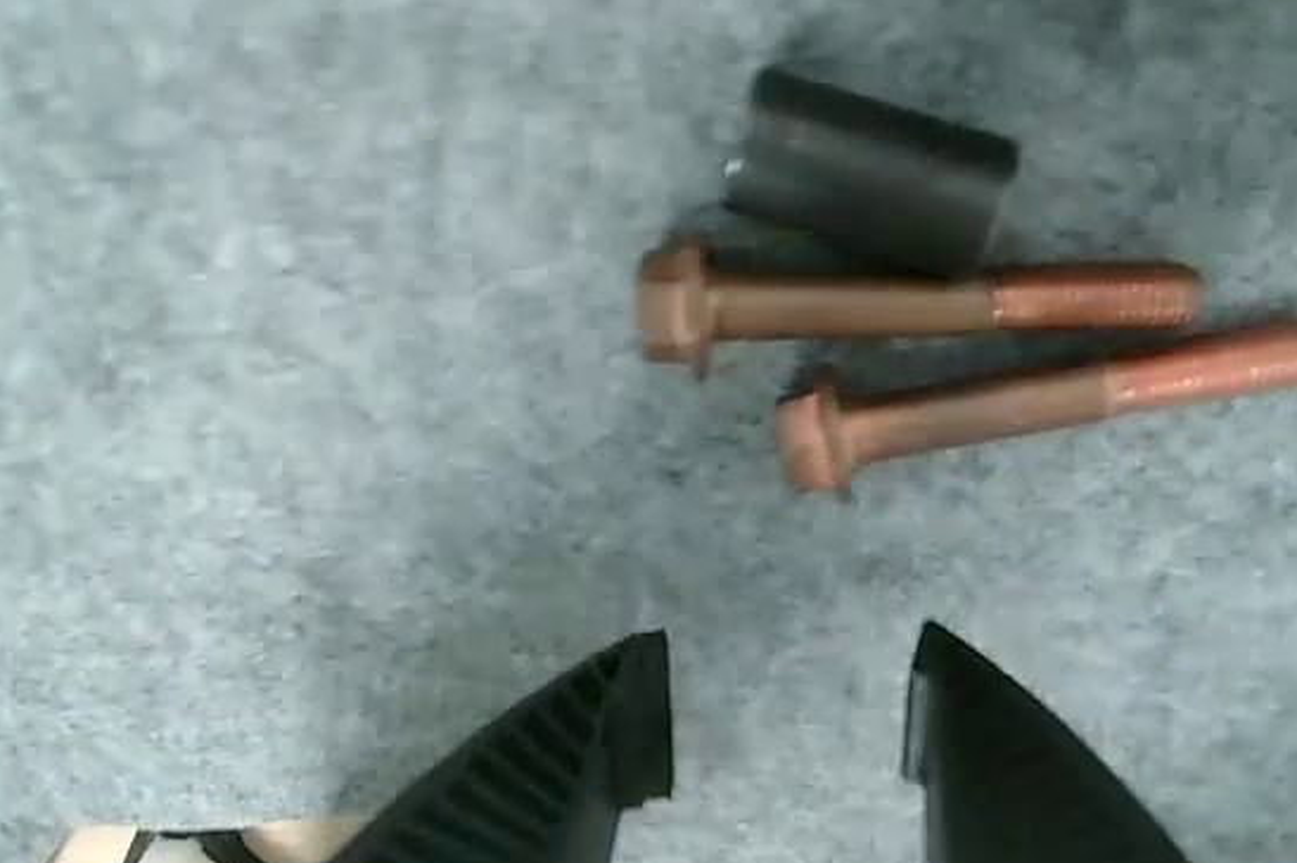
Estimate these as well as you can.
Along the camera's viewing axis, the bolt @ column 916, row 304 is 13.0 centimeters out.
The true width of the short sleeve @ column 869, row 171 is 1.8 centimeters.
The longest visible dimension of the short sleeve @ column 869, row 171 is 3.0 centimeters.
As the crow flies, the bolt @ column 916, row 304 to the short sleeve @ column 869, row 171 is 1.7 centimeters.
